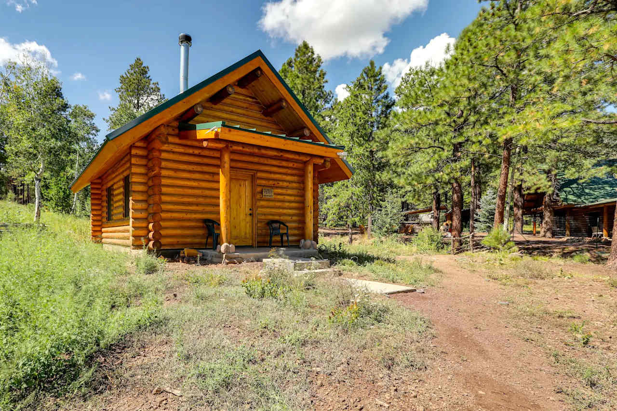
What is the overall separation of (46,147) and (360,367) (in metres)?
28.3

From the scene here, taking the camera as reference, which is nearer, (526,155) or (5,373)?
(5,373)

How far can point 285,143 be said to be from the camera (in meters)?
8.82

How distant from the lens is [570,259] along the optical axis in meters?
12.2

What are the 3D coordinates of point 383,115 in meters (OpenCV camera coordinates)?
(5.67, -6.77, 22.88)

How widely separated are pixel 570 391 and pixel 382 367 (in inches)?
69.0

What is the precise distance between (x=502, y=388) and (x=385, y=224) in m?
16.6

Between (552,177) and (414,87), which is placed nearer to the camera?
(414,87)

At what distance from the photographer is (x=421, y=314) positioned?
4.76 meters

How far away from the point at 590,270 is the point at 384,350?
9968 mm

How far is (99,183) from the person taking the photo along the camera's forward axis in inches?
553

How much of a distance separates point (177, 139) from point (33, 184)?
37265 millimetres

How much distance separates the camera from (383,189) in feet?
74.2

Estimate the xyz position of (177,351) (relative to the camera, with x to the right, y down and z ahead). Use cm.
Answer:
(-137, 152, 318)

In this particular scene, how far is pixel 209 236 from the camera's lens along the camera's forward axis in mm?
9078

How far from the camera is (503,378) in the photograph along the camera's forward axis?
3.15 meters

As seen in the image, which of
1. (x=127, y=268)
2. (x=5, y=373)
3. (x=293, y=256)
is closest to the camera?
(x=5, y=373)

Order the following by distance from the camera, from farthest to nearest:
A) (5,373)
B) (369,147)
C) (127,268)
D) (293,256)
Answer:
(369,147), (293,256), (127,268), (5,373)

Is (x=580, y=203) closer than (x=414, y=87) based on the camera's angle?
No

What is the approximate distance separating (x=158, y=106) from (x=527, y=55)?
13.8m

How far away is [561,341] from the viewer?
4035 mm

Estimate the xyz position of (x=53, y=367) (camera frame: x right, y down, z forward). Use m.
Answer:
(-2.28, 1.45, 2.72)

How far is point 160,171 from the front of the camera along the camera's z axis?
8117 mm
